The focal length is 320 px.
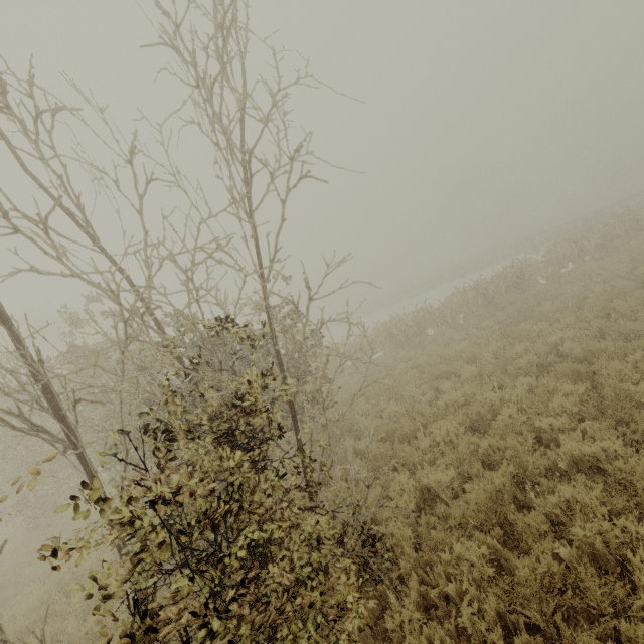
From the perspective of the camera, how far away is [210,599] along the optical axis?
2027 millimetres

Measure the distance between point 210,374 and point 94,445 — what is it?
353 inches

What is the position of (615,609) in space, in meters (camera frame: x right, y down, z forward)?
(3.06, 3.00, 3.36)

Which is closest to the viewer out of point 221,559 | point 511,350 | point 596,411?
point 221,559

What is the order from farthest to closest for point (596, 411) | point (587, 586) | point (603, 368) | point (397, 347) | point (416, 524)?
point (397, 347), point (603, 368), point (596, 411), point (416, 524), point (587, 586)

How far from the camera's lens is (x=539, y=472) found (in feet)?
17.4

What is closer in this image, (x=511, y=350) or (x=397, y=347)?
(x=511, y=350)

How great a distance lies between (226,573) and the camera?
256 cm

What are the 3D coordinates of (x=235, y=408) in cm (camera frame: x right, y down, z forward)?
(-93, 93, 348)

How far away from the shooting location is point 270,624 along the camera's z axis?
9.94 feet

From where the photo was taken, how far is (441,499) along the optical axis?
587 centimetres

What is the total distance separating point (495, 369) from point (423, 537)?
6.21 metres

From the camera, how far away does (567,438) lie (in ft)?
18.0

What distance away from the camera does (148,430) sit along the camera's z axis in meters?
2.54

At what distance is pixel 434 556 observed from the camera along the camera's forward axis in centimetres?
437

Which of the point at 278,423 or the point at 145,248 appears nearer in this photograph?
the point at 278,423

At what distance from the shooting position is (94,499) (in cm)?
168

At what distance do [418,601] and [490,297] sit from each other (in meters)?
15.3

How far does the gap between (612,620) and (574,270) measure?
18.1 metres

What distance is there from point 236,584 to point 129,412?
3.49m

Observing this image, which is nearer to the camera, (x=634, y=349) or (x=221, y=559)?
(x=221, y=559)
